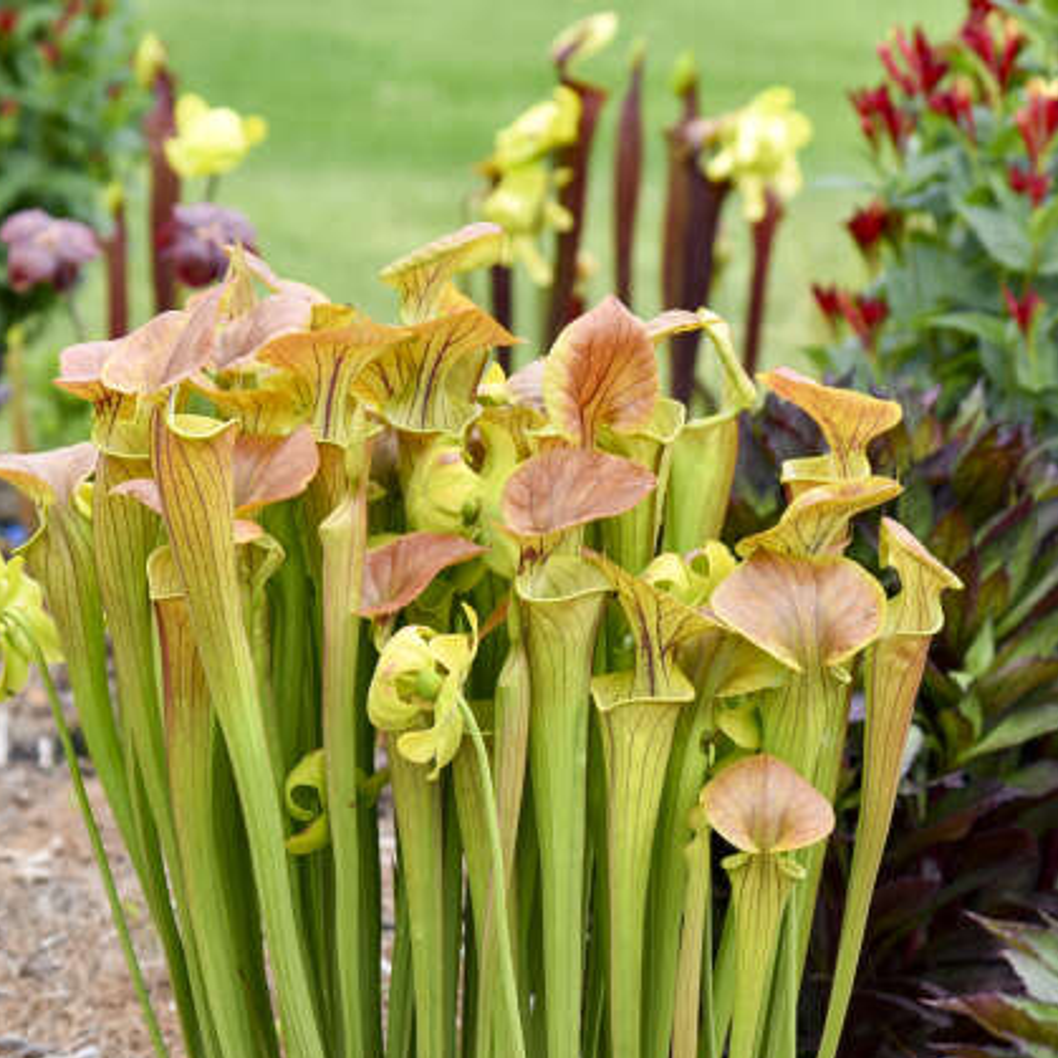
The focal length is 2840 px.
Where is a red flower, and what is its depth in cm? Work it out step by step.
Location: (46, 251)
Edge pixels: (3, 243), (97, 253)
Span in the image = √((97 − 3)² + (253 − 243)²) = 95 px
Actual span ≈ 7.8 cm
Depth = focal length × actual span / span in the image = 2840 × 7.8 / 95 = 233.2 cm
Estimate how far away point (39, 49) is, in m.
2.983
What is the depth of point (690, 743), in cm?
117.9
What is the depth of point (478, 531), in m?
1.174
